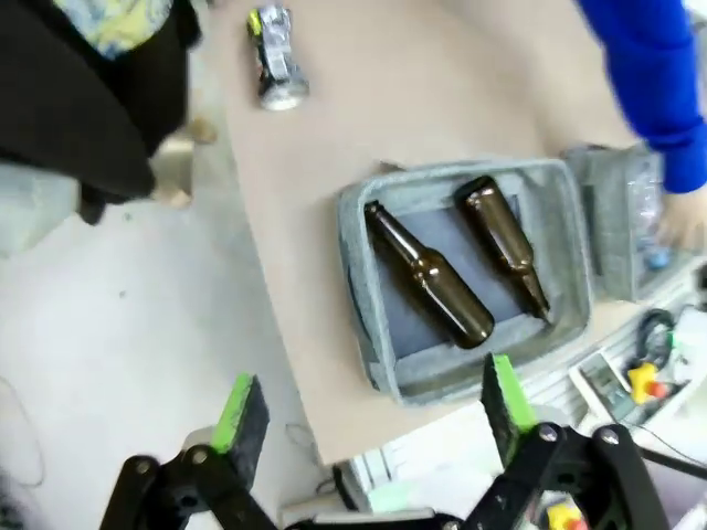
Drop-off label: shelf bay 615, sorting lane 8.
Prompt: Quick sanity check: the silver can @ [274, 69] more than 500 mm out from the camera?
Response: Nope

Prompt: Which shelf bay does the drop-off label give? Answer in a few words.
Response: Shelf bay 615.

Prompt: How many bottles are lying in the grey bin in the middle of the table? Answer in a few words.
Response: Two bottles.

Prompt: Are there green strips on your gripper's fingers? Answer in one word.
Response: Yes

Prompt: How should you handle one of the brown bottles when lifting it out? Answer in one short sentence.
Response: Grip it gently but firmly around the body, since it may be glass and could break.

